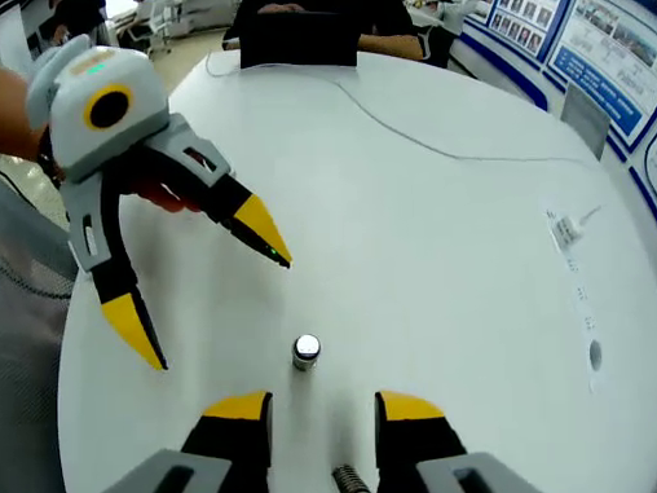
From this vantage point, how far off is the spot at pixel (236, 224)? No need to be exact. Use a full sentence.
The spot at pixel (236, 224) appears at a camera distance of 161mm.

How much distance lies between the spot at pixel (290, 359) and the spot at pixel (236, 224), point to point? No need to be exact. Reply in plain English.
Straight-line distance, the spot at pixel (290, 359) to the spot at pixel (236, 224): 101mm.

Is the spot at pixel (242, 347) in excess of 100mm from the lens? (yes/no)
Yes

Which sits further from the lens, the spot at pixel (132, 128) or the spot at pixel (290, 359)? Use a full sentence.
In this photo, of the spot at pixel (290, 359) and the spot at pixel (132, 128), the more distant one is the spot at pixel (290, 359).

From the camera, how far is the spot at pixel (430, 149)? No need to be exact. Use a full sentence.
The z-distance from the camera to the spot at pixel (430, 149) is 333mm.

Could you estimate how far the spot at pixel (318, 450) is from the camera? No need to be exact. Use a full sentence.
As far as I can tell, the spot at pixel (318, 450) is 149mm from the camera.

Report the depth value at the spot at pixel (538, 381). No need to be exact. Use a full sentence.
The camera sees the spot at pixel (538, 381) at a depth of 183mm.

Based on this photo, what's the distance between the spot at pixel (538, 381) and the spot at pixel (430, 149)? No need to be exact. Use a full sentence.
Going straight from the spot at pixel (538, 381) to the spot at pixel (430, 149) covers 307mm.

